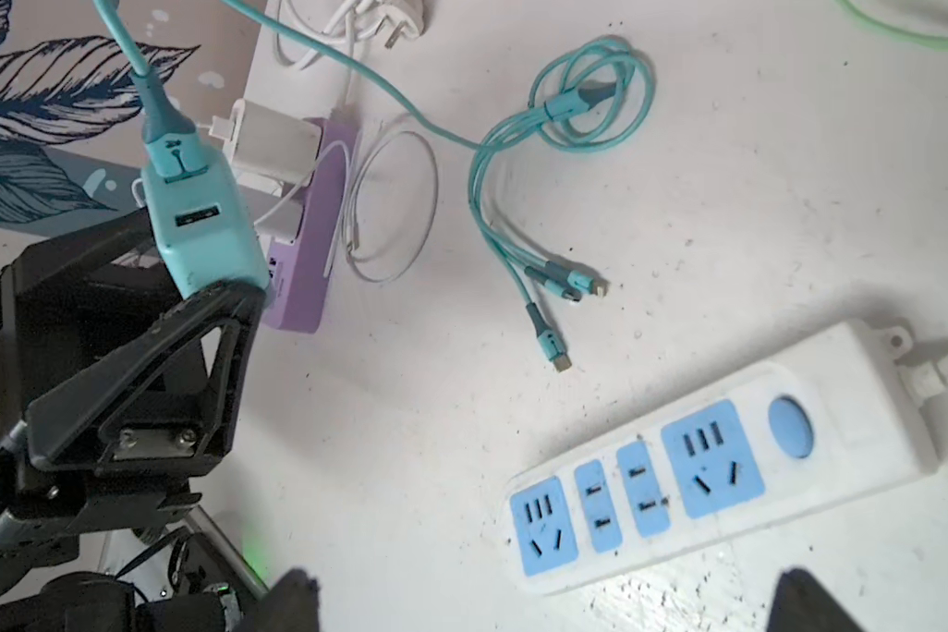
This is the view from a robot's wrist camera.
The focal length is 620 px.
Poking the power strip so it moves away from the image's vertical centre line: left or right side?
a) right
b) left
b) left
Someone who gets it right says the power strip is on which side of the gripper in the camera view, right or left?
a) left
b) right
b) right
